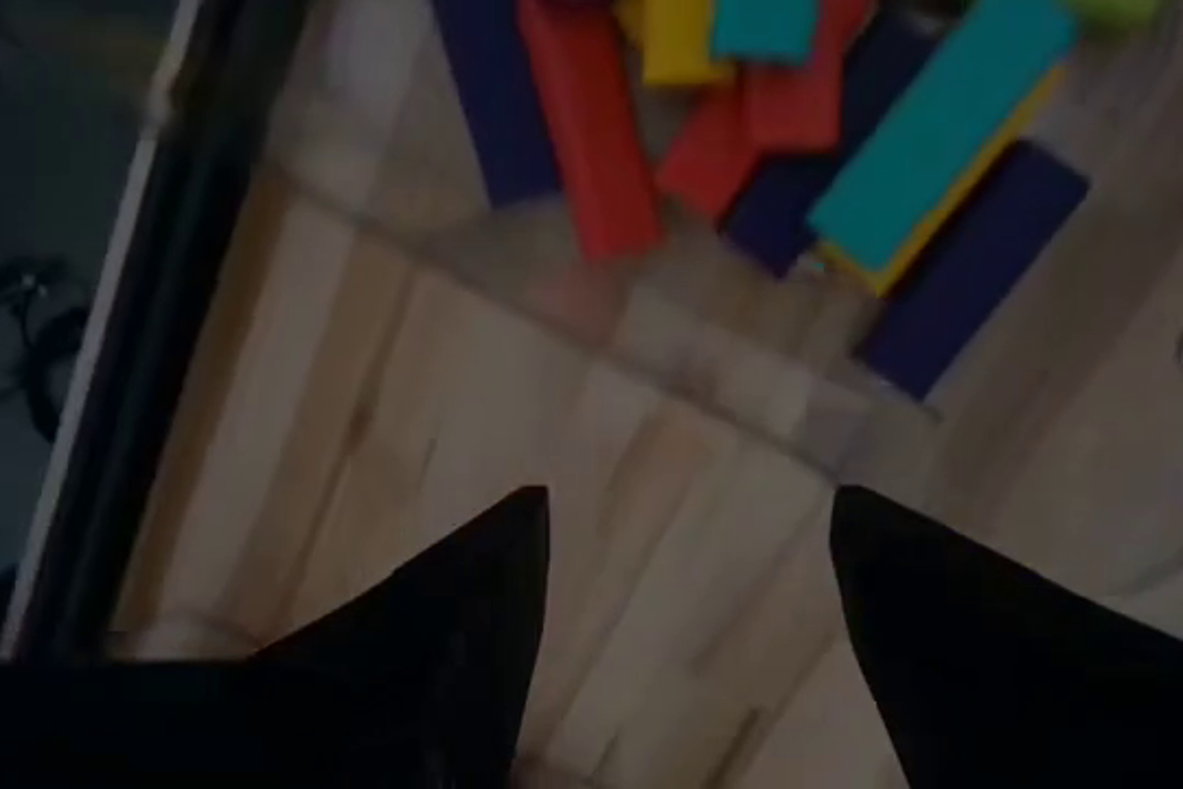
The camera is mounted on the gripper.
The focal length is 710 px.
* **the blue block located at 978,255 span across:** 2.5 cm.
* **the blue block located at 978,255 max extent:** 7.3 cm.
* **estimated depth of the blue block located at 978,255:** 19.7 cm.
* **direct distance the blue block located at 978,255–the red block located at 579,90:** 11.9 cm.
